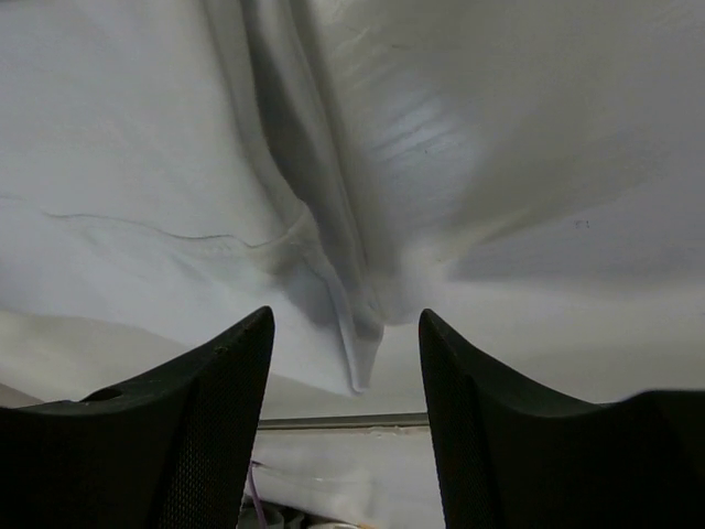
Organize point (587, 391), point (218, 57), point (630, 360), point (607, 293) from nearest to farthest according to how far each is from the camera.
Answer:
point (218, 57), point (607, 293), point (630, 360), point (587, 391)

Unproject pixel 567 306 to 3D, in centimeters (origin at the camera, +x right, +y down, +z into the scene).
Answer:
(7.5, 1.7, 15.6)

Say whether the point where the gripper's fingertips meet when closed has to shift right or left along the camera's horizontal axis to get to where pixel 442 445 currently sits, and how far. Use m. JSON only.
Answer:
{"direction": "right", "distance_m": 0.025}

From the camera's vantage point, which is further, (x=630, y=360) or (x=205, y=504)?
(x=630, y=360)

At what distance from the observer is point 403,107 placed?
0.11m

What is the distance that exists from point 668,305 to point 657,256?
0.086ft

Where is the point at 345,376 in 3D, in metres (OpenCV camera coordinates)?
(-0.008, 0.056, 0.211)

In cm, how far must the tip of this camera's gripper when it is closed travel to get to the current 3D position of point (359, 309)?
3.4

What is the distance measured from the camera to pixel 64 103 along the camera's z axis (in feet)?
0.46

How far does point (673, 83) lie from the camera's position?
0.09 metres

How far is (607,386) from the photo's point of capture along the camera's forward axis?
192mm

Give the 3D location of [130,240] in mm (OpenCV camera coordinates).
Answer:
(-106, -9, 196)

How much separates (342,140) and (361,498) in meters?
0.54

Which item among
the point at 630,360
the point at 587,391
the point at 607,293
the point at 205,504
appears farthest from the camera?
the point at 587,391

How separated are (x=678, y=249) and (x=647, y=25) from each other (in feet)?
0.22

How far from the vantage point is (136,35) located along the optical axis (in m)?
0.11

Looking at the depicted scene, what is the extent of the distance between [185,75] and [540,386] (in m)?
0.12

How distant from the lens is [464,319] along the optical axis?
18.0 centimetres

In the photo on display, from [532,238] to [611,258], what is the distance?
0.03 m

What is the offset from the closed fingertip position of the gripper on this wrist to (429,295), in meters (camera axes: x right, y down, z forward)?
(0.032, -0.005, 0.024)

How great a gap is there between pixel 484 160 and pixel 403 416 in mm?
216

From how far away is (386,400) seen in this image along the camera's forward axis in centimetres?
27.5

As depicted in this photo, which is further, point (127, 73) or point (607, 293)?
point (607, 293)

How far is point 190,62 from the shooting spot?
0.368 feet

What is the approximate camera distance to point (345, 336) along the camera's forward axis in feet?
0.62

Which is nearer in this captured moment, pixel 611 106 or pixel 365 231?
pixel 611 106

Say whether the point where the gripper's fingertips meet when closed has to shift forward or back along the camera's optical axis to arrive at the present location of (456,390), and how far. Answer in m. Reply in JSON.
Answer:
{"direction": "back", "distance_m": 0.061}
